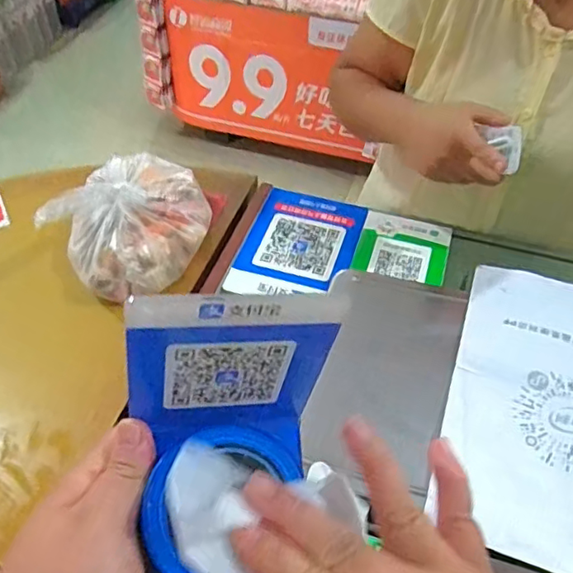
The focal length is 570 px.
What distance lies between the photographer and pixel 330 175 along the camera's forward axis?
2.343 metres

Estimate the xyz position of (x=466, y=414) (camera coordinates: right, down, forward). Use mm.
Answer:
(152, 107, 484)

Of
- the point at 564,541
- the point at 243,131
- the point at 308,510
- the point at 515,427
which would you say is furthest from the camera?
the point at 243,131

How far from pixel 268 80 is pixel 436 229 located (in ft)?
4.972

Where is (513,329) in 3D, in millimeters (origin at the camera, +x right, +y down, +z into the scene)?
(215, 40, 542)

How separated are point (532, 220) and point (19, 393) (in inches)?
25.99

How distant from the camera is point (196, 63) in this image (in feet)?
7.138

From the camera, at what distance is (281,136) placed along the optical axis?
226.4cm

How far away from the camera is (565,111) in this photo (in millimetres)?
649

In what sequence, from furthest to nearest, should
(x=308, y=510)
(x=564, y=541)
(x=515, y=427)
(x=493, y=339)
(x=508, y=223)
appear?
(x=508, y=223) → (x=493, y=339) → (x=515, y=427) → (x=564, y=541) → (x=308, y=510)

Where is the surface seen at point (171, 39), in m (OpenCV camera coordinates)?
(-0.434, -0.931, 2.161)

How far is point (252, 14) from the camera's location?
200.2 cm

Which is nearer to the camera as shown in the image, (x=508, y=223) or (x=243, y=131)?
(x=508, y=223)

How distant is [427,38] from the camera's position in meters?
0.681

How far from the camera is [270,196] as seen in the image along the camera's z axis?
0.858 m

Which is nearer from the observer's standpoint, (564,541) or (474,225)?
(564,541)

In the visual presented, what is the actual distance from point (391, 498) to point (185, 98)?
2.254 metres

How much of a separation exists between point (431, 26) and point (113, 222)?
0.453 metres

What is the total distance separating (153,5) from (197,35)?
0.602 feet

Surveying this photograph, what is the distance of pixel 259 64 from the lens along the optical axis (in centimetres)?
210.4

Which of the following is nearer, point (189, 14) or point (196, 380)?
point (196, 380)

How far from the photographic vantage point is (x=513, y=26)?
2.101ft

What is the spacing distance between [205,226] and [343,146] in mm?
1558
